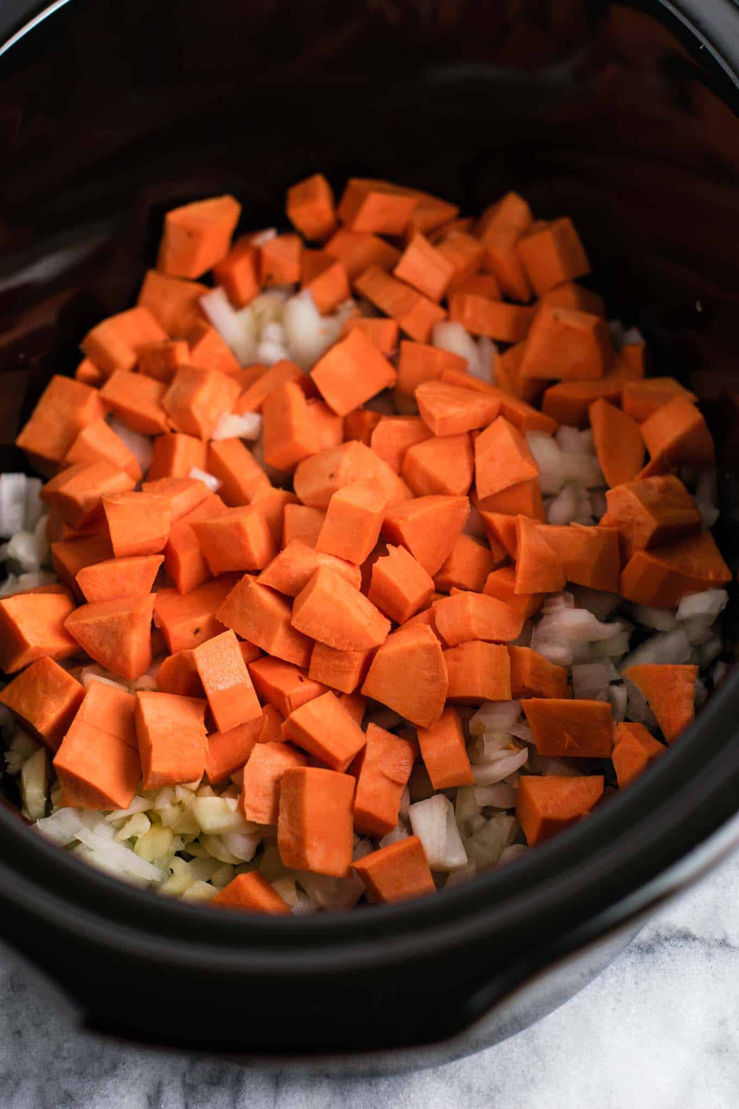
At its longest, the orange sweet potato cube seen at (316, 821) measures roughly 3 cm.
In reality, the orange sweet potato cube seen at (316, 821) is 2 cm wide.
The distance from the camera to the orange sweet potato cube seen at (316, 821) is 35 cm.
